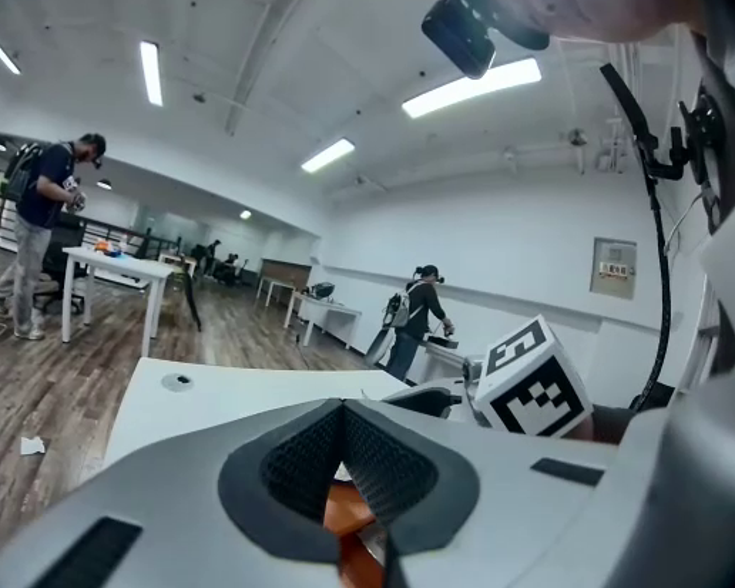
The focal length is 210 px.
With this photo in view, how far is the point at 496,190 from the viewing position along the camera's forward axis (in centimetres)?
241.9

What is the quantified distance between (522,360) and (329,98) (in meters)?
3.381

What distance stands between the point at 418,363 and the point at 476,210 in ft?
7.064

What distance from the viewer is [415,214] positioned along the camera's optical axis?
326.5cm

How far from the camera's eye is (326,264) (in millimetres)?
4656

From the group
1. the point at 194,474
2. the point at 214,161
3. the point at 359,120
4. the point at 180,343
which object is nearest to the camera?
the point at 194,474

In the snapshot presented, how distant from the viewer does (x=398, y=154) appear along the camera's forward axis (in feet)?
9.788

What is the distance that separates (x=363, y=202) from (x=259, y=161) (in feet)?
7.370

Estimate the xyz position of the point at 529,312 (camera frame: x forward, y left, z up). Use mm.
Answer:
(2080, -1740, -194)

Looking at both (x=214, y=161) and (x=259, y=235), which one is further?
(x=259, y=235)

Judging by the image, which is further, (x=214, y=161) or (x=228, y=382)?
(x=214, y=161)

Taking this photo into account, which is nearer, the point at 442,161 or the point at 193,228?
the point at 442,161

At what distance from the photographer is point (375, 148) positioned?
298.7 centimetres

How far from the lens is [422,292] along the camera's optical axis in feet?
7.441

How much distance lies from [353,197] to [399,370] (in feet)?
12.092

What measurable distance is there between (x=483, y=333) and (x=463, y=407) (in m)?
2.571

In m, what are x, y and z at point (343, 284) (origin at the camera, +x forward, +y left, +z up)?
(4.285, 0.466, 0.201)

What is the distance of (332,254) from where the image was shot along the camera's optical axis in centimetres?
457.8

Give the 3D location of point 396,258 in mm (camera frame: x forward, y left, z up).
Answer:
(3391, -464, 561)

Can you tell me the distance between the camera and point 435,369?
2656mm

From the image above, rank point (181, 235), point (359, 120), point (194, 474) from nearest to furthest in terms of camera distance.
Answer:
point (194, 474) < point (359, 120) < point (181, 235)

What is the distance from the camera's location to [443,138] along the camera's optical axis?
95.49 inches

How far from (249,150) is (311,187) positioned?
4.918ft
